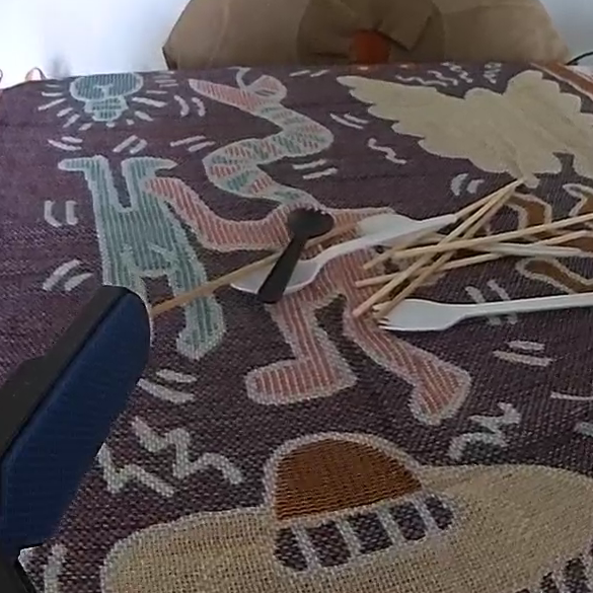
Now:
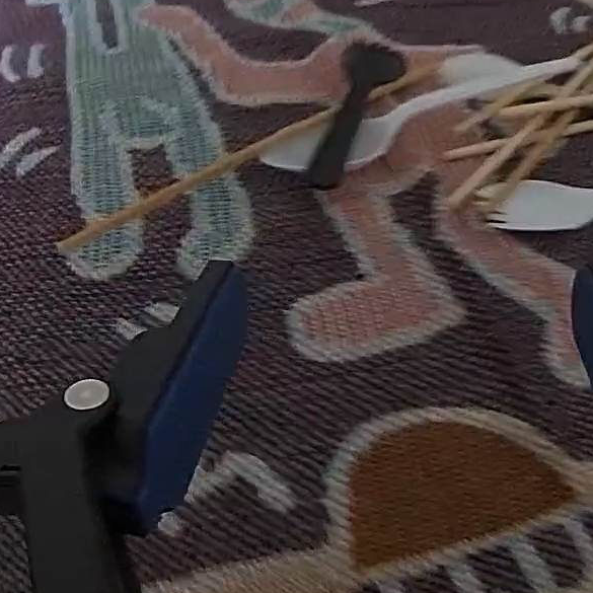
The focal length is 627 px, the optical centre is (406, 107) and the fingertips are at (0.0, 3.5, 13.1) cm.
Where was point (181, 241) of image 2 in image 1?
[178, 334]
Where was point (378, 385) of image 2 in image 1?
[299, 419]
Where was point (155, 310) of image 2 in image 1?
[161, 373]
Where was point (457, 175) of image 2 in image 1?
[361, 296]
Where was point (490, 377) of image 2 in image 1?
[371, 416]
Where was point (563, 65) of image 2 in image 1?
[449, 219]
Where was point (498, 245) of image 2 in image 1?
[384, 340]
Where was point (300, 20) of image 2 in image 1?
[261, 191]
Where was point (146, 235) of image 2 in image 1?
[155, 330]
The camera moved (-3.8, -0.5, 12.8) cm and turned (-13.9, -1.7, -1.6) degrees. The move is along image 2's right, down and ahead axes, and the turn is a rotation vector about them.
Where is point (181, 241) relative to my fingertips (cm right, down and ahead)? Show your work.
In image 1: (178, 334)
Lens distortion: too large to triangulate
Depth ≈ 20.9 cm
Right of the camera ≈ -8.0 cm
Down from the camera ≈ 4.8 cm
From the fingertips = (right, down, depth) - fingertips = (-8.0, 4.8, 20.9) - (0.0, 3.5, 13.1) = (-8.0, 1.3, 7.8) cm
Between the fingers? no
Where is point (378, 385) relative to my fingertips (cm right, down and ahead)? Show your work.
In image 1: (299, 419)
Lens distortion: too large to triangulate
Depth ≈ 17.8 cm
Right of the camera ≈ -0.9 cm
Down from the camera ≈ 8.5 cm
From the fingertips = (right, down, depth) - fingertips = (-0.9, 8.5, 17.8) - (0.0, 3.5, 13.1) = (-0.9, 5.0, 4.7) cm
Between the fingers? no
